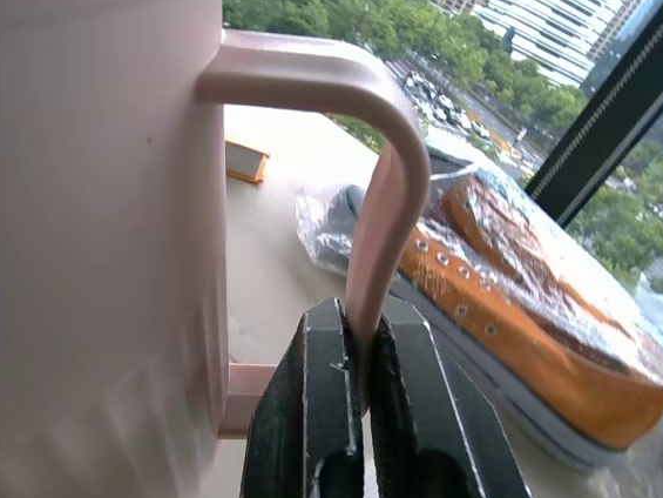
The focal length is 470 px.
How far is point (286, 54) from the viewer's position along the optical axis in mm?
65

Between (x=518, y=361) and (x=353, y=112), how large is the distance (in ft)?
0.743

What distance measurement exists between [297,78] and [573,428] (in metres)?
0.248

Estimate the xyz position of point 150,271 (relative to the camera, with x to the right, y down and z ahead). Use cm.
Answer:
(-2.8, 0.4, 7.0)

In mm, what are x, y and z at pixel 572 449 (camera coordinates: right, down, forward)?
(124, 103, 240)

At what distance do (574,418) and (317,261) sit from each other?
16.5 cm

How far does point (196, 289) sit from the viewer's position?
0.080m

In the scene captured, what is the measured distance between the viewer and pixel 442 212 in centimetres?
30.3

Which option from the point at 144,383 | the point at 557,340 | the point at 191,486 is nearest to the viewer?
the point at 144,383

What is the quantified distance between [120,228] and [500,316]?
0.757 ft

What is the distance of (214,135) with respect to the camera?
0.072 meters

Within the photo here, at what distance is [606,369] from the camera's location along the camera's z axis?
233 mm

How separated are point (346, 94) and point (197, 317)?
0.154ft

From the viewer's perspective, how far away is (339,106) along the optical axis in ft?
0.202

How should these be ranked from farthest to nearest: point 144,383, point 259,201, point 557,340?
point 259,201 > point 557,340 > point 144,383

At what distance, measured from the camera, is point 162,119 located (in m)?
0.061

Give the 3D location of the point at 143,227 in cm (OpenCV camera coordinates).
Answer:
(-2.7, -0.3, 6.5)

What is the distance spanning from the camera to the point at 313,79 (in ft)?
0.201

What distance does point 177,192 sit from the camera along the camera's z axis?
68 millimetres

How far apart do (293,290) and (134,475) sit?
0.185m

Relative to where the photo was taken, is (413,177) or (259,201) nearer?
(413,177)

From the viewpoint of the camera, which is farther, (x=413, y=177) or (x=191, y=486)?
(x=191, y=486)
